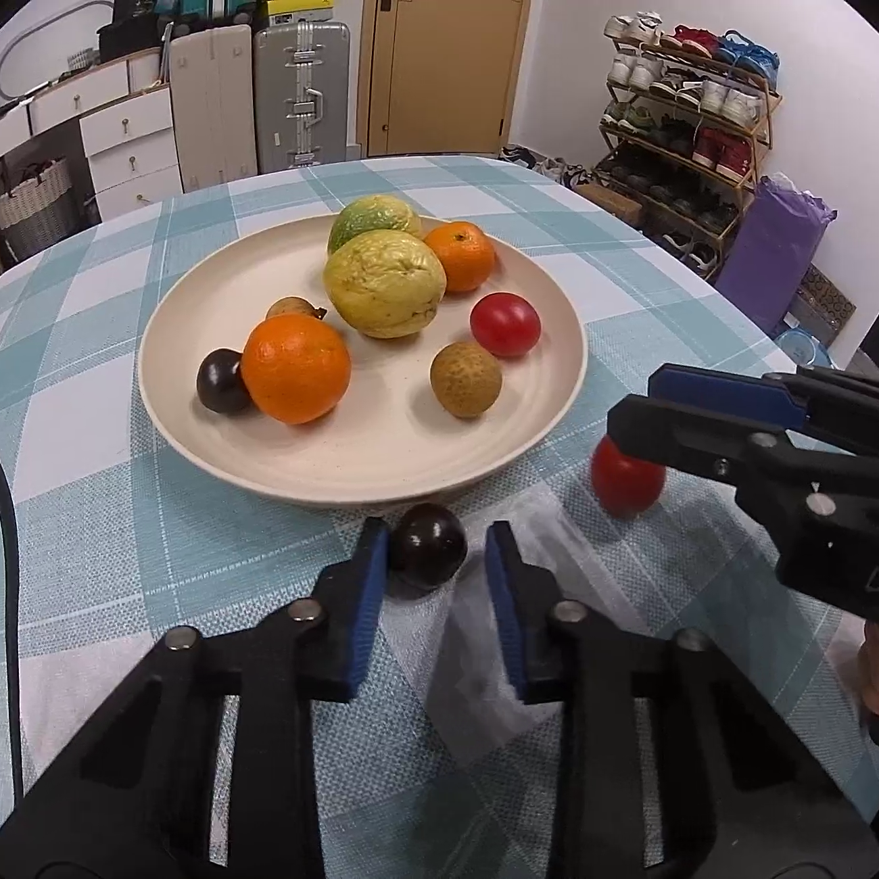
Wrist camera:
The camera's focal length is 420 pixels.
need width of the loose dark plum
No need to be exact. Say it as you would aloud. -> Two centimetres.
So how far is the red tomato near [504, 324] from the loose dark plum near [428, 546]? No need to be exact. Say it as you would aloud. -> Ten centimetres.
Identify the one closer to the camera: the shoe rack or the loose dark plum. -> The loose dark plum.
